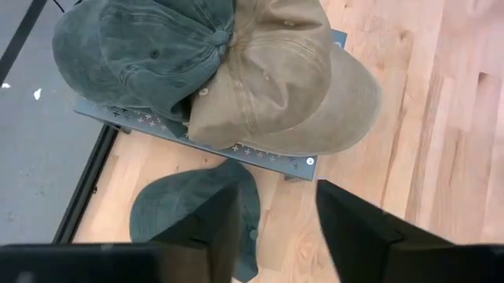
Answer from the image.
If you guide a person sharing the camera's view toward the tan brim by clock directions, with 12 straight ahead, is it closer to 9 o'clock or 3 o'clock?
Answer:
3 o'clock
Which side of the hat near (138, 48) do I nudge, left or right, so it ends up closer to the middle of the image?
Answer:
Left
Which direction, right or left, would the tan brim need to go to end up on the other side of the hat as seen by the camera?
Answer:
Left
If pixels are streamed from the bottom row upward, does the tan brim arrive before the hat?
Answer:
Yes
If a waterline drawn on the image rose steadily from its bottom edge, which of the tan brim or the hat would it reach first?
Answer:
The tan brim
